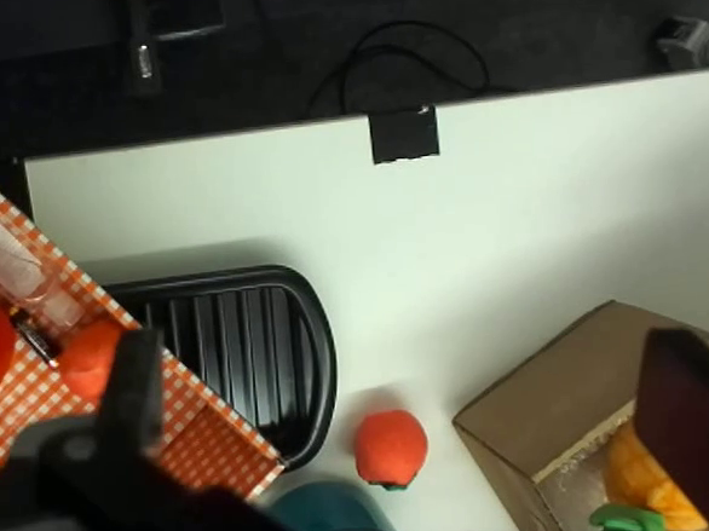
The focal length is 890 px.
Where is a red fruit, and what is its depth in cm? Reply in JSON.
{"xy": [392, 438], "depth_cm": 63.0}
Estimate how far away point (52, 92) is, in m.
1.35
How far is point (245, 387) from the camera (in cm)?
63.1
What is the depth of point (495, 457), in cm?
59.8
